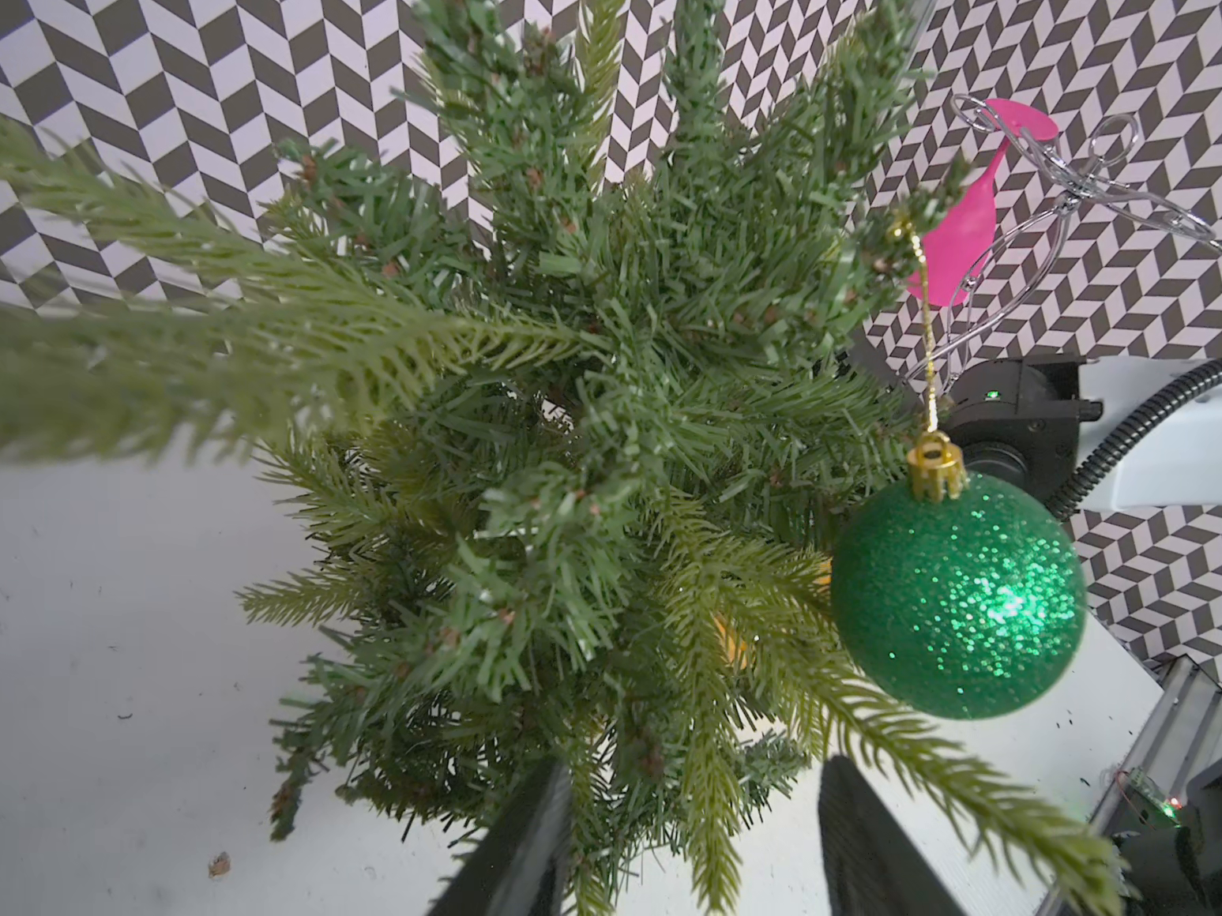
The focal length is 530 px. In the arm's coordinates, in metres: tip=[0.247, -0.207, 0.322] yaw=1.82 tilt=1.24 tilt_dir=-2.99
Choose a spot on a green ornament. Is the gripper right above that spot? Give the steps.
Green ornament: pixel (960, 595)
Where the gripper would land: below the image
Offset right in the image ≈ 0.068 m
Offset up in the image ≈ 0.035 m
Image right, in the arm's axes = (cos(yaw), sin(yaw)) = (cos(1.82), sin(1.82)) = (-0.247, 0.969)
Image up, in the arm's axes = (-sin(yaw), cos(yaw)) = (-0.969, -0.247)
Move = offset right × image right + offset up × image up = 0.068 × (-0.247, 0.969) + 0.035 × (-0.969, -0.247) = (-0.051, 0.057) m
Target = tip + move = (0.247, -0.207) + (-0.051, 0.057) = (0.196, -0.150) m
Distance to move = √((-0.051)² + 0.057²) = 0.076 m
Lined up (within 0.02 m)? 0.076 ≥ 0.02, so no
